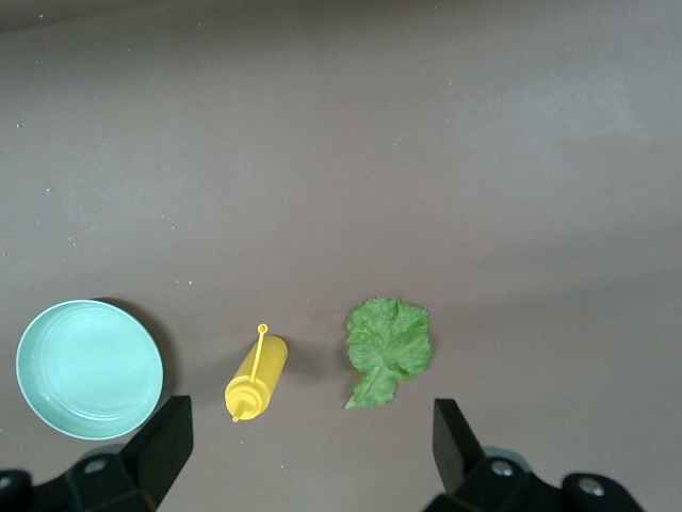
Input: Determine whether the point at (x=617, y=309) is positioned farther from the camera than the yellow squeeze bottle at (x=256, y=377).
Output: yes
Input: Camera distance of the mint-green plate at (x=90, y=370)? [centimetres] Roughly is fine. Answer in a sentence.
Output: The camera is separated from the mint-green plate at (x=90, y=370) by 57 cm.
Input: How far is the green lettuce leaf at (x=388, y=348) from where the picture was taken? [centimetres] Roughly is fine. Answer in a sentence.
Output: The green lettuce leaf at (x=388, y=348) has a depth from the camera of 56 cm.
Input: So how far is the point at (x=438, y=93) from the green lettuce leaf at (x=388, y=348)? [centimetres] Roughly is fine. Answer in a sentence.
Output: The distance separating the point at (x=438, y=93) and the green lettuce leaf at (x=388, y=348) is roughly 34 cm.
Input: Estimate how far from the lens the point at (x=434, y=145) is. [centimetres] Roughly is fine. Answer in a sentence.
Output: Measured from the camera, the point at (x=434, y=145) is 53 cm away.
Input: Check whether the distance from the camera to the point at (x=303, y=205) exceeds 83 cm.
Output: no
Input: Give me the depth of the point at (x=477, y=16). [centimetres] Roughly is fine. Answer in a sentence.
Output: The distance from the camera to the point at (x=477, y=16) is 51 cm.
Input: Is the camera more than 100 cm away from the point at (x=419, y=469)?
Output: no
